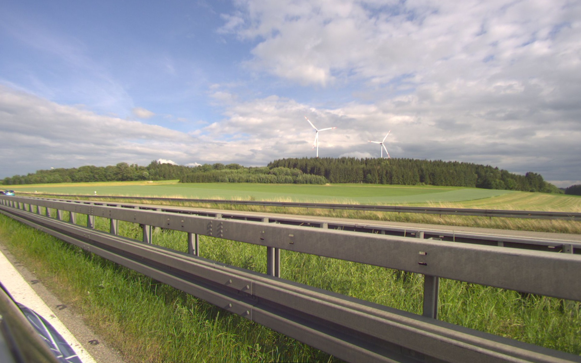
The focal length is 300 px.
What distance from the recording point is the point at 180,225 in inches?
554

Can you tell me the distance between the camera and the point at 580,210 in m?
11.7

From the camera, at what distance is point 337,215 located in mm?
17831

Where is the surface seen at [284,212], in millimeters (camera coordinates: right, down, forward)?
(-125, 2102, 20464)

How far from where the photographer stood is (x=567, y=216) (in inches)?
453

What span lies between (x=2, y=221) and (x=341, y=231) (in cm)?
1279

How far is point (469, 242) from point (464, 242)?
154mm

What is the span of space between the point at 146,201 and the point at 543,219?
34.8 metres

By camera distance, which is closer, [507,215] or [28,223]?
[28,223]

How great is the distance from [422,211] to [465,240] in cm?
563

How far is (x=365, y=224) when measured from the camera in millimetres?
13551

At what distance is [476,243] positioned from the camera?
8.77 m

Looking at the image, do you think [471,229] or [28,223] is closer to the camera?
[28,223]

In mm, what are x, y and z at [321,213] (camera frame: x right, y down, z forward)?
(2163, 1956, 18534)

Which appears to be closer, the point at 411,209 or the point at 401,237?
the point at 401,237

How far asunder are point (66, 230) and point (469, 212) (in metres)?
14.7

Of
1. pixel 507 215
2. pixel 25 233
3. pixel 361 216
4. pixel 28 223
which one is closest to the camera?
pixel 25 233

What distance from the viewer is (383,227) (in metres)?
12.7

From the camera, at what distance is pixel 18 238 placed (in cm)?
769

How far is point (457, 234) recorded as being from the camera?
1080 centimetres

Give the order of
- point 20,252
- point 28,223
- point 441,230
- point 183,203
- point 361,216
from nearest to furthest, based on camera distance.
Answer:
1. point 20,252
2. point 28,223
3. point 441,230
4. point 361,216
5. point 183,203

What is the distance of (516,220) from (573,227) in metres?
1.74

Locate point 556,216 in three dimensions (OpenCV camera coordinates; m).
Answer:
(10.48, 1.34, 11.68)
